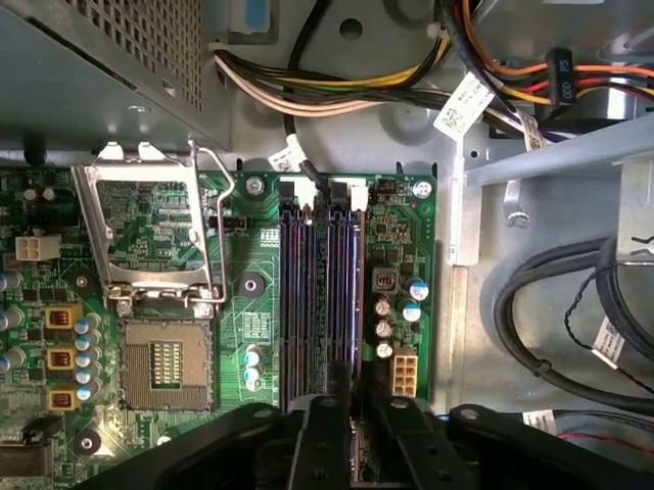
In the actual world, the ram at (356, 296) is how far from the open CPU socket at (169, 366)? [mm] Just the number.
92
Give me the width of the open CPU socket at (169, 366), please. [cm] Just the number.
4.1
